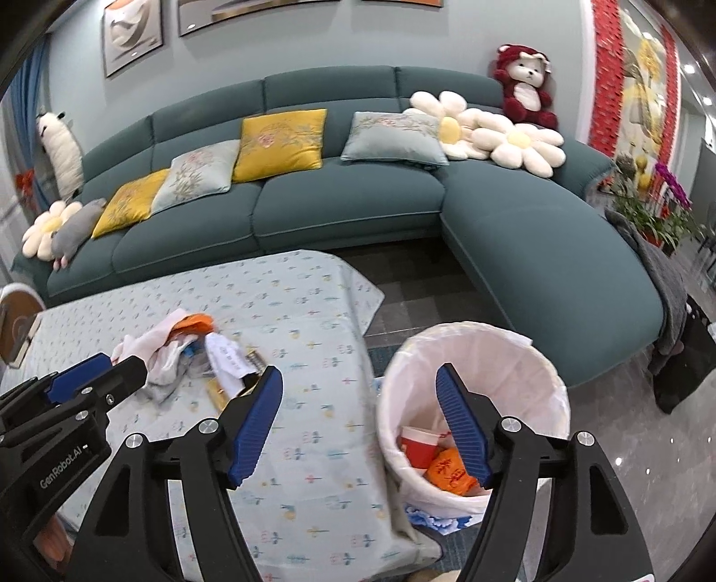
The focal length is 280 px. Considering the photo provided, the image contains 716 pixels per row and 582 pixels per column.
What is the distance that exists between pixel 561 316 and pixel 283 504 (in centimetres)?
58.4

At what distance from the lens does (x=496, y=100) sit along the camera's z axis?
1.200 meters

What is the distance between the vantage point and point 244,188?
99.4 centimetres

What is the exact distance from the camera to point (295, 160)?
1.008 m

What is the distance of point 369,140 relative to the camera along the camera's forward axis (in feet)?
3.256

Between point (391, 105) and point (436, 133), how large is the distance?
363 mm

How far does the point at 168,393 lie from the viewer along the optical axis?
1.049 ft

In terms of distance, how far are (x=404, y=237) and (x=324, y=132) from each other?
678 millimetres

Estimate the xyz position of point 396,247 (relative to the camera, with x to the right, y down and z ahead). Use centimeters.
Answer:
(17.4, -25.7, 130.8)

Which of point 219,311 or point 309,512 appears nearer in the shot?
point 309,512

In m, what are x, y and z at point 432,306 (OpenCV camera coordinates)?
(0.275, 0.022, 1.028)

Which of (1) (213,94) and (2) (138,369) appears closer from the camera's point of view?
(2) (138,369)

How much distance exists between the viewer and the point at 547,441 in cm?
6.6

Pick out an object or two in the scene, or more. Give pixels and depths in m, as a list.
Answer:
- bin (514,380): 0.364 m
- table (313,348): 0.385 m

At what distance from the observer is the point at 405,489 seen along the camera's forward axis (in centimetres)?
27.5

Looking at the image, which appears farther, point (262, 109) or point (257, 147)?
point (262, 109)

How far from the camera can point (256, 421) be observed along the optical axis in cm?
7.6

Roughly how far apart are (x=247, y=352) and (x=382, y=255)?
96.3cm
